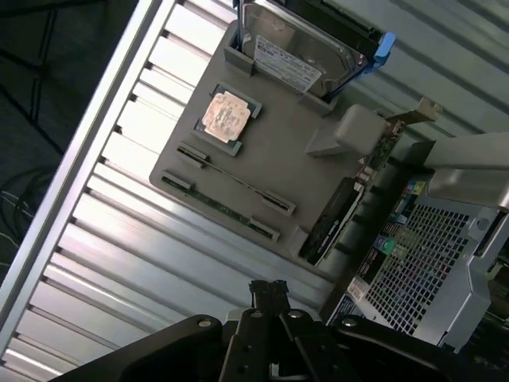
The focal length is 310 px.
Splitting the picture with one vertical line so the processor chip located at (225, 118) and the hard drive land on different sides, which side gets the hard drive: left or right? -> right
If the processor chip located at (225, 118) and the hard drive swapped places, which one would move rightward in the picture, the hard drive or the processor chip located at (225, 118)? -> the processor chip
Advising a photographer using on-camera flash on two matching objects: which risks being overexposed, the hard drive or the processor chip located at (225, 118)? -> the hard drive
